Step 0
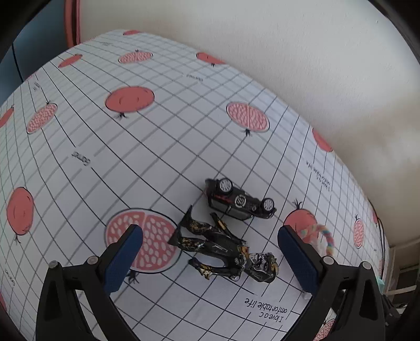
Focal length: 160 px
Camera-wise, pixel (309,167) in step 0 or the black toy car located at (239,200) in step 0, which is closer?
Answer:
The black toy car located at (239,200) in step 0.
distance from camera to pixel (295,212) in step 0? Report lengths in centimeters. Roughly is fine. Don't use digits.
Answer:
Eighteen centimetres.
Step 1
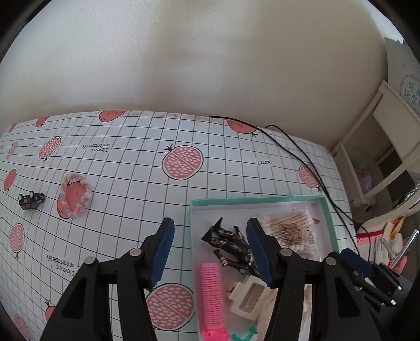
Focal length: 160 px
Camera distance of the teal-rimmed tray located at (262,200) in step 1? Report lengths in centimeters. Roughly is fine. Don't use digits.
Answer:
Twenty-one centimetres.
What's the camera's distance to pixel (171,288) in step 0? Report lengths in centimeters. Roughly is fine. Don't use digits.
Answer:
Twelve centimetres.
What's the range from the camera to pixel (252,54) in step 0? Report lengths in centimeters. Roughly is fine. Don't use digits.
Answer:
Twenty-nine centimetres.
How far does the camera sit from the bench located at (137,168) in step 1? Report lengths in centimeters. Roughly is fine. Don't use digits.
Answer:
Twenty-four centimetres.
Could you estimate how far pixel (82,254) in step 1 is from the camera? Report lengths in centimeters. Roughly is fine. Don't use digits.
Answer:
Fifteen centimetres.
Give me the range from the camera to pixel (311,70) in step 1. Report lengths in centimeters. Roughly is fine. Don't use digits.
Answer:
Twenty-five centimetres.
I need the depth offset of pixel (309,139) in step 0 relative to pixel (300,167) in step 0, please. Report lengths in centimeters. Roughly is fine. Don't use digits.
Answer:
Four centimetres.
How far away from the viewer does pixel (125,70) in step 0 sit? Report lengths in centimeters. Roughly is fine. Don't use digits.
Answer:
Twenty-one centimetres.
